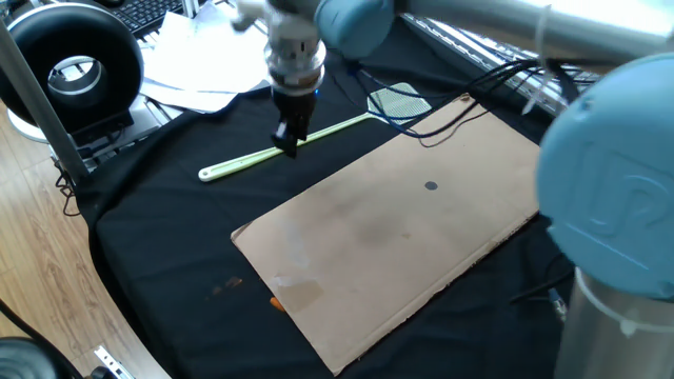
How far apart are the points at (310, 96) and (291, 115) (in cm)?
4.6
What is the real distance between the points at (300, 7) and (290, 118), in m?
0.236
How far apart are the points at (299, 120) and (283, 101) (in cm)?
5.6
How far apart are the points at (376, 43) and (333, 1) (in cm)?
7.0
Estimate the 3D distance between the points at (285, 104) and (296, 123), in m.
0.056
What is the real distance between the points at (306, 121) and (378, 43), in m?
0.313
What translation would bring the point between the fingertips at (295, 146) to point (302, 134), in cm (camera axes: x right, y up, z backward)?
1.4, 2.3, 0.2
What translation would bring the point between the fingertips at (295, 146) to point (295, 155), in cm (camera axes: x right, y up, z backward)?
0.2, -1.7, 2.5
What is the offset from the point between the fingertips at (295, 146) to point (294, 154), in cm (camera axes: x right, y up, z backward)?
0.0, -1.5, 2.7
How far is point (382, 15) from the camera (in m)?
0.528
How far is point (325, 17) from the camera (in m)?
0.525
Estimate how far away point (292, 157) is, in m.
0.859
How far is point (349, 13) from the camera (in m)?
0.510
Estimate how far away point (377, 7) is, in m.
0.519
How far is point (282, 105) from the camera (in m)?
0.752
